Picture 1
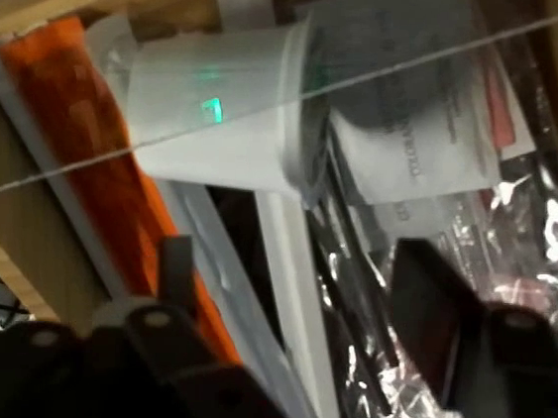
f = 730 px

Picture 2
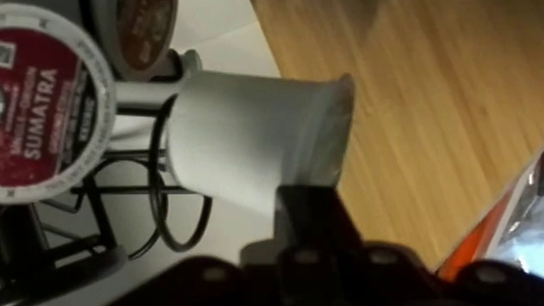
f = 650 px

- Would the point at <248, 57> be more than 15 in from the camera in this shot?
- Yep.
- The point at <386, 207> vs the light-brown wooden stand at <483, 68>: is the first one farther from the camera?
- Yep.
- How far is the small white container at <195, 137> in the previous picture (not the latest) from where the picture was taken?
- 6.8 in.
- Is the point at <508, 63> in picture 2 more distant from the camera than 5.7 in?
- Yep.
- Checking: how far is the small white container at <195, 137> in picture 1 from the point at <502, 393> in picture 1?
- 3.6 in.
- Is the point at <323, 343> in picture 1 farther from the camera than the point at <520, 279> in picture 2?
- Yep.
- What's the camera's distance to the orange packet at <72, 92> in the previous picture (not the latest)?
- 8.0 in.
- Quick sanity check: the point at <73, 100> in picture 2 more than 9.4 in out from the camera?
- Nope.
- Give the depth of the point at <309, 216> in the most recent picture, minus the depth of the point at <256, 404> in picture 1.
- 2.1 in.
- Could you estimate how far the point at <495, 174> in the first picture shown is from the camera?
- 8.6 in.
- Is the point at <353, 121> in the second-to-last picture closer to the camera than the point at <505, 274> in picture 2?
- Nope.
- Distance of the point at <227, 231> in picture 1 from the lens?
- 9.2 in.
